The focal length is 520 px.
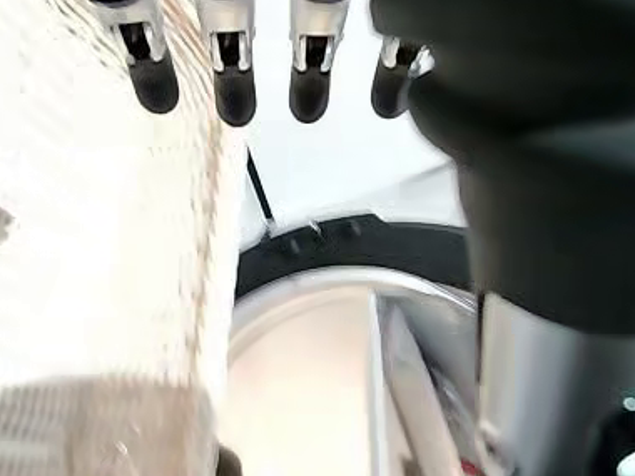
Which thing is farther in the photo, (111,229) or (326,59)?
(111,229)

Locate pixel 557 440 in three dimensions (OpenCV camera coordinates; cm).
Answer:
(3.5, 3.0, 8.2)

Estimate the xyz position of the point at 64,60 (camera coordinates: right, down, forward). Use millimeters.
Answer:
(-126, -89, 250)

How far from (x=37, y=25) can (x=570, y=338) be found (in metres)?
0.261

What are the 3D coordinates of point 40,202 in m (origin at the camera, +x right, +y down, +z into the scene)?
(-0.127, -0.016, 0.226)

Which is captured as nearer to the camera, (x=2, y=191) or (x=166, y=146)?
(x=2, y=191)

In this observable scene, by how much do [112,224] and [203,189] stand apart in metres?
0.053

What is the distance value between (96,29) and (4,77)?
7.2cm

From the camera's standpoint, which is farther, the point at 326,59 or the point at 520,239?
the point at 326,59

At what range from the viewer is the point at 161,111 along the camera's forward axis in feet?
0.472

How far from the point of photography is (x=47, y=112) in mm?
236

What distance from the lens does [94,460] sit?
0.227 meters

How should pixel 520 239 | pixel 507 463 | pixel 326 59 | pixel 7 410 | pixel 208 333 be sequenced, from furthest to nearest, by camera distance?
pixel 208 333 > pixel 7 410 > pixel 326 59 > pixel 507 463 > pixel 520 239

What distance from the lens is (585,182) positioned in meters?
0.058

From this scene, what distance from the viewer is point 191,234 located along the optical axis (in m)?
0.275

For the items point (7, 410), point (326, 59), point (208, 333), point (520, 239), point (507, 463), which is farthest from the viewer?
point (208, 333)

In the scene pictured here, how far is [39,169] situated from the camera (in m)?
0.227

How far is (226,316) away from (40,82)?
0.144 m

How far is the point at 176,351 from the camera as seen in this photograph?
0.248 metres

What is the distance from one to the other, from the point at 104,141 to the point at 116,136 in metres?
0.011

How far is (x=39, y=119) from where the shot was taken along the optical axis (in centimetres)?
23.1

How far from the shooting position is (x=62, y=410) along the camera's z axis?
0.730 feet

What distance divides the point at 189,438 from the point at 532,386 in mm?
190
